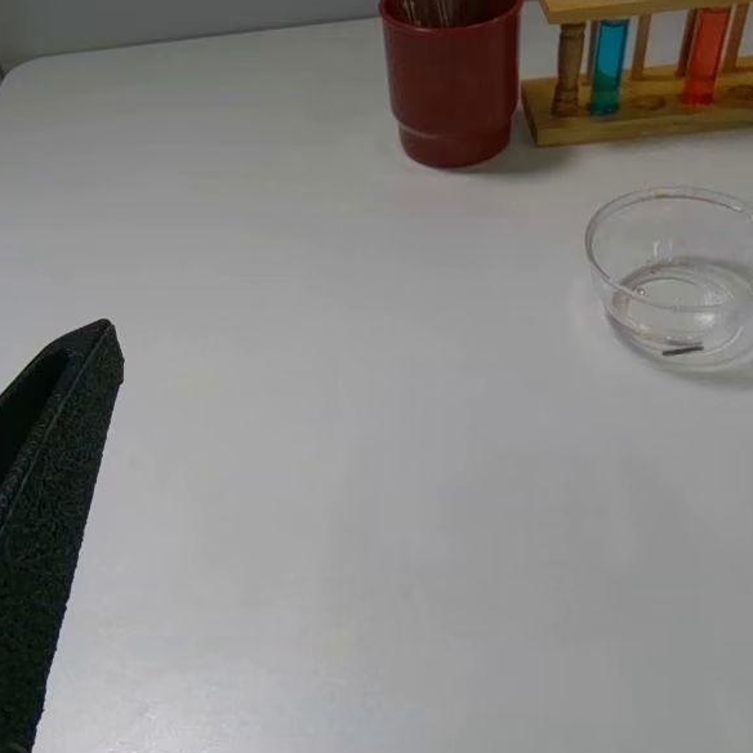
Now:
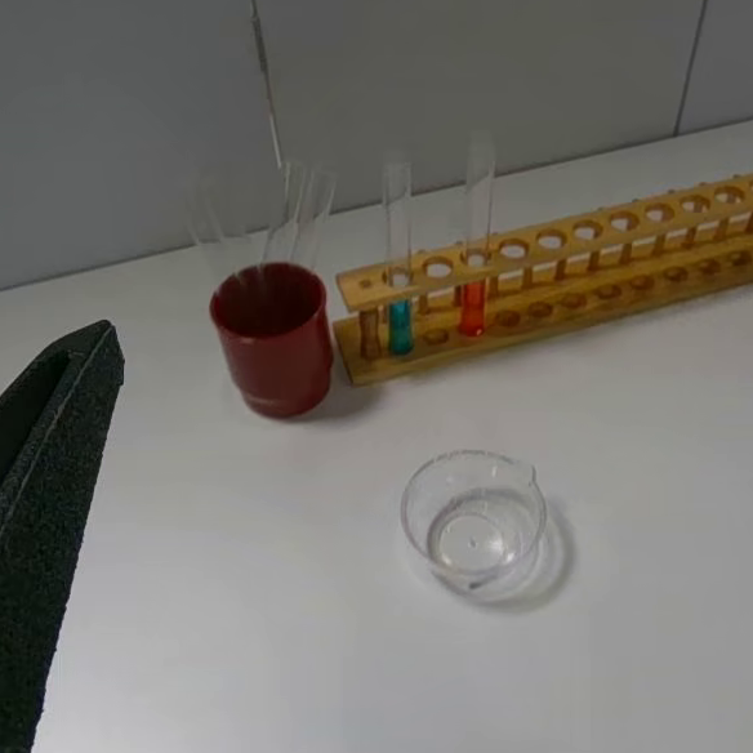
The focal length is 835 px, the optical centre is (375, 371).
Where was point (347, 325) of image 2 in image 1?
[539, 82]
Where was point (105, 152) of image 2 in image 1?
out of view
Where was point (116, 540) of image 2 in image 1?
[229, 259]
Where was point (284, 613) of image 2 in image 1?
[415, 351]
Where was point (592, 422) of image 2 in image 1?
out of view
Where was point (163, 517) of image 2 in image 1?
[287, 244]
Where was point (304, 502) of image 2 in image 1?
[459, 247]
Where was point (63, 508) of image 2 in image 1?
on the gripper
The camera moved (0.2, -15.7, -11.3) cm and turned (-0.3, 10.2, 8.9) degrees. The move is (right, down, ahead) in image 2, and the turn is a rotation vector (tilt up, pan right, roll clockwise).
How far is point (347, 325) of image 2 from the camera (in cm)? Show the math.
Same point in image 1: (539, 82)
Lens distortion: small
Corrected for the turn = (539, 82) rotated by (0.3, -10.2, -8.9) degrees = (343, 71)
Shift in y = 71 - 325 = -254 px
Pixels from centre = 71 - 371 = -300 px
Depth = (focal length × move down - pixels from centre × move ahead) / shift = (835 × (-15.7) - (-300) × (-11.3)) / (-254) = (-13109.5 - 3390) / (-254) = -16499.5 / (-254) = 65.0 cm
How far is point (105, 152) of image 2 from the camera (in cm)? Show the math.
Same point in image 1: out of view, so can't triangulate
Estimated depth ≈ 68.3 cm
